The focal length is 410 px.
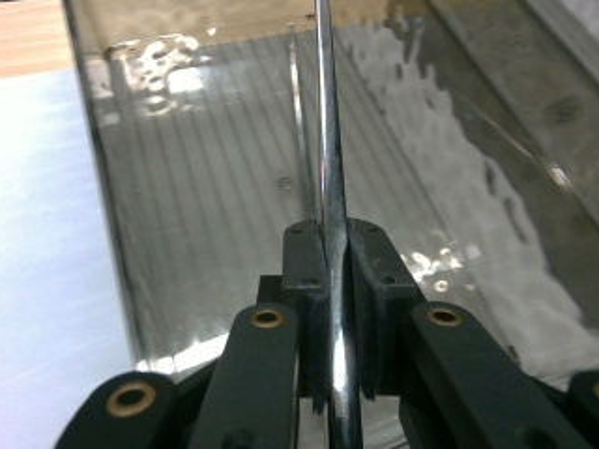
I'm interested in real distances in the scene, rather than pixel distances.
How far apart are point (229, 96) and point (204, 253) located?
0.333 feet

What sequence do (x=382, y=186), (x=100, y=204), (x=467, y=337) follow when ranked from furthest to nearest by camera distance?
(x=382, y=186) > (x=100, y=204) > (x=467, y=337)

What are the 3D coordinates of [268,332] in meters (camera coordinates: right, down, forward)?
(-0.005, 0.018, 0.068)

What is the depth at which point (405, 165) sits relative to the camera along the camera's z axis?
233 mm

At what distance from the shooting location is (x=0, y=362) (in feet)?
0.541

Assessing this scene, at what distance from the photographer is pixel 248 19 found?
26.9 cm

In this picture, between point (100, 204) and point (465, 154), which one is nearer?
point (100, 204)

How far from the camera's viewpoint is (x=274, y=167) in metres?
0.223

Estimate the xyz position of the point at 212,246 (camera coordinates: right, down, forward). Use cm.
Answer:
(-4.3, 1.0, 19.9)

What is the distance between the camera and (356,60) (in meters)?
0.265

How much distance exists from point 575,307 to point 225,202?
188 mm

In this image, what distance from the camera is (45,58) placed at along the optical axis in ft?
0.785

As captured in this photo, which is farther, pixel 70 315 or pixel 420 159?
pixel 420 159

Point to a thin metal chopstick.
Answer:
[330, 141]

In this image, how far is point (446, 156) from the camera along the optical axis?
0.790 feet

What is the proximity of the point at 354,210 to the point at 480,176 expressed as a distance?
0.268 ft

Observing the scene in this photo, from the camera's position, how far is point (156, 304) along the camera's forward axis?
0.183 metres

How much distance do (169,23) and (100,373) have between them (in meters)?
0.209
